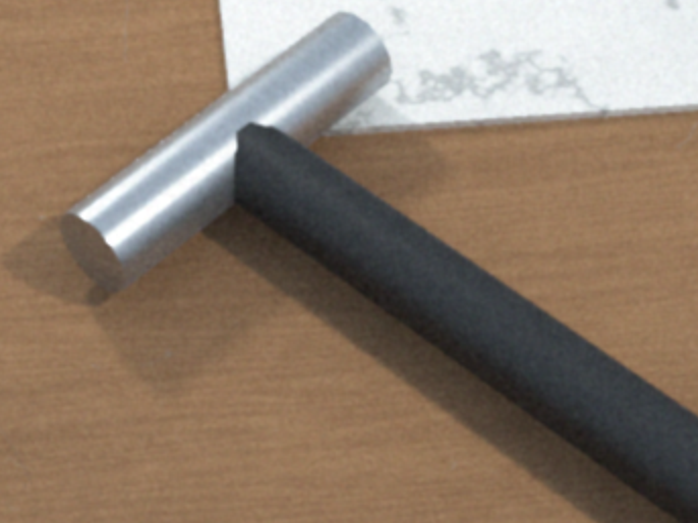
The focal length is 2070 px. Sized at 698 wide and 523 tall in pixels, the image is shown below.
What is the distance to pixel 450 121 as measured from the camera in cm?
62.5

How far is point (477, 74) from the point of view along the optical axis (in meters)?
0.637

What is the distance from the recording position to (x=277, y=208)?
0.576 metres

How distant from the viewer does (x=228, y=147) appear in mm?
583

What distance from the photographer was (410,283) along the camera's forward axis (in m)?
0.555

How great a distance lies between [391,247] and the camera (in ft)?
1.837

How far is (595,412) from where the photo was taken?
0.529 m
